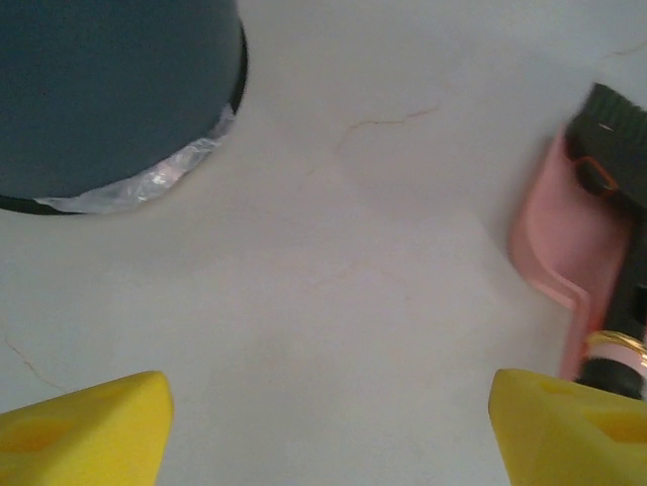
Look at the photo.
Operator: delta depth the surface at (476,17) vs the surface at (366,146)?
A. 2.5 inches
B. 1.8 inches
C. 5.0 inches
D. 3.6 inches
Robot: B
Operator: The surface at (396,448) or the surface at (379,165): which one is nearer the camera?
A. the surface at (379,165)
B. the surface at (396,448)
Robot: B
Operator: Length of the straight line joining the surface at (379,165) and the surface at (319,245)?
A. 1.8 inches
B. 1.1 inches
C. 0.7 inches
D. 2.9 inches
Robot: D
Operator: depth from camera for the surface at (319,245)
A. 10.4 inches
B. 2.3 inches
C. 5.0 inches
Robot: A
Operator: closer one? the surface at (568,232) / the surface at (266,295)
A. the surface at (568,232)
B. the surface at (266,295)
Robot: B
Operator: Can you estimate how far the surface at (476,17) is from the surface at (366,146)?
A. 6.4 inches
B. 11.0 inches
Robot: A
